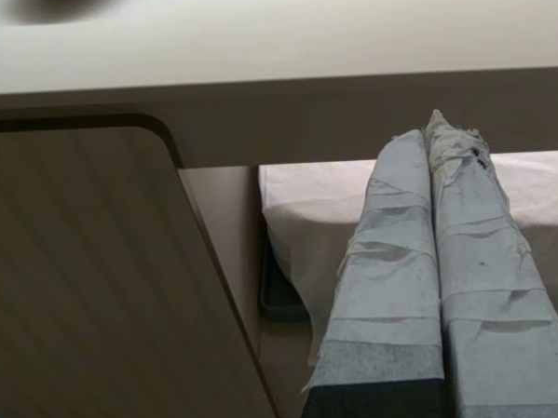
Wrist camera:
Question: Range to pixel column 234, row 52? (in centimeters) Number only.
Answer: 48.2

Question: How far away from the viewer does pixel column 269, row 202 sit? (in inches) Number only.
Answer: 29.7

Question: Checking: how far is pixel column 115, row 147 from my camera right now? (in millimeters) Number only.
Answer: 518

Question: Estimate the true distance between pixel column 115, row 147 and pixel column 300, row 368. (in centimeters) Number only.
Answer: 46.2

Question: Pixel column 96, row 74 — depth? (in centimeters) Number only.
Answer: 48.6

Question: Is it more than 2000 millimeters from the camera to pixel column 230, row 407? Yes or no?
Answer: no

